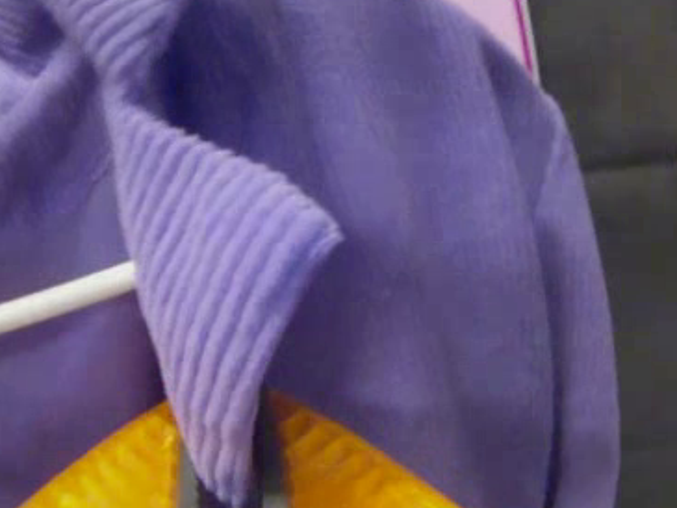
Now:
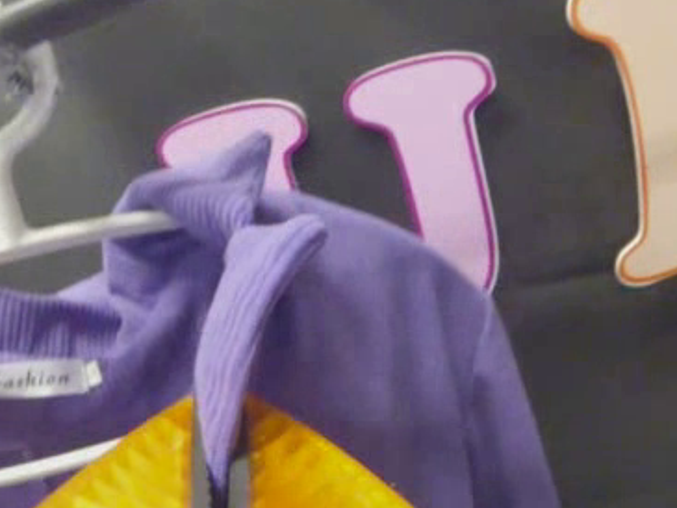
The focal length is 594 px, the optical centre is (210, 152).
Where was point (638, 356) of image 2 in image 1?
out of view
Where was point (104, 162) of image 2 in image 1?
hidden
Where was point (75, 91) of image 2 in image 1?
out of view
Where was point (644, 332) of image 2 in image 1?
out of view
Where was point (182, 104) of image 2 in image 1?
out of view
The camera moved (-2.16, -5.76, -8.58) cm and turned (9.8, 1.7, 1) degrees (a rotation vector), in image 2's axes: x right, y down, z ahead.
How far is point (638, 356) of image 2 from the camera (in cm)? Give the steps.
Match in image 1: out of view, so can't triangulate
Estimated depth ≈ 41.9 cm
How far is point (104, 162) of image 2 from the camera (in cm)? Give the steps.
Match in image 1: hidden, so can't triangulate
Estimated depth ≈ 58.0 cm
